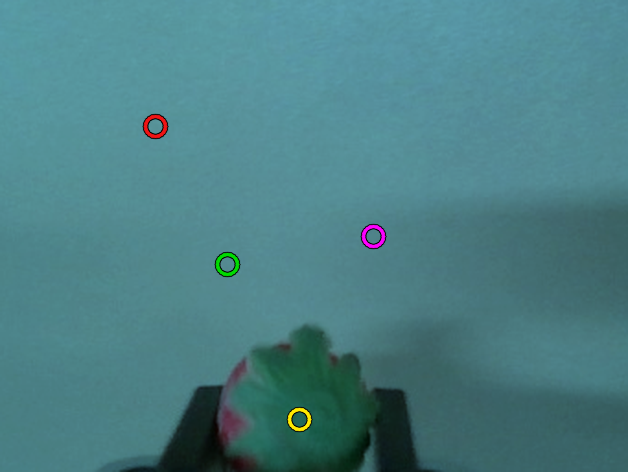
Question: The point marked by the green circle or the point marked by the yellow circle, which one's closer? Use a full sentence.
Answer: When the point marked by the yellow circle and the point marked by the green circle are compared by distance to the camera, the closer is the point marked by the yellow circle.

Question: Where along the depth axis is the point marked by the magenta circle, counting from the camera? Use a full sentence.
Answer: From the viewpoint of this photo, the point marked by the magenta circle is 20.8 cm away.

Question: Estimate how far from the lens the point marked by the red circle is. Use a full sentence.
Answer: The camera sees the point marked by the red circle at a depth of 22.6 cm.

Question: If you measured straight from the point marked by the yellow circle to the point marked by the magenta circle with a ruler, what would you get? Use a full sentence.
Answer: In the real scene, the point marked by the yellow circle and the point marked by the magenta circle are separated by 8.0 cm, point to point.

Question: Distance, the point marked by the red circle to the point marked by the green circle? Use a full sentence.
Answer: The vector from the point marked by the red circle to the point marked by the green circle has a length of 4.9 cm.

